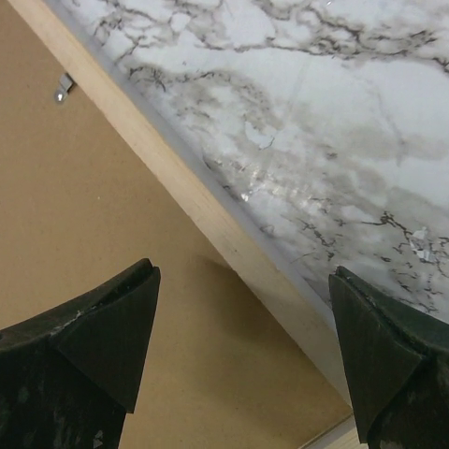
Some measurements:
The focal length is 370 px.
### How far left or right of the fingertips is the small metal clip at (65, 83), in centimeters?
10.0 centimeters left.

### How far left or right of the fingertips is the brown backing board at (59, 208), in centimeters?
10.6 centimeters left.

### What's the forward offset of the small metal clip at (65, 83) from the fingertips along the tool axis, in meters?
0.111 meters ahead.

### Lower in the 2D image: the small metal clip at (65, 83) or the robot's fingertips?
The robot's fingertips are lower in the 2D image.

